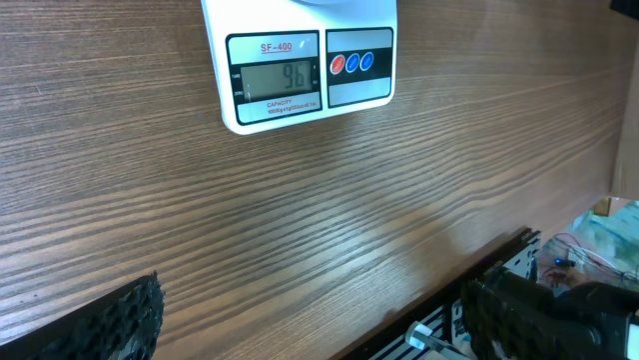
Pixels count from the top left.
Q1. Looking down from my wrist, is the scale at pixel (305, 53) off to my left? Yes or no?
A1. Yes.

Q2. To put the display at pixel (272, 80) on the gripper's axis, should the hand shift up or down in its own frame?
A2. It's up in the gripper's frame.

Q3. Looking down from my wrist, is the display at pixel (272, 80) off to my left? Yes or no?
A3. Yes.

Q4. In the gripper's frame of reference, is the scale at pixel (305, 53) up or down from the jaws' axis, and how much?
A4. Move the gripper 5.3 centimetres up.

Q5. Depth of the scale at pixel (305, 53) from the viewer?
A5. Looks like 22.0 centimetres.

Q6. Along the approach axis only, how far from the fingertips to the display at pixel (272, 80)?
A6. I'd say 14.9 centimetres.

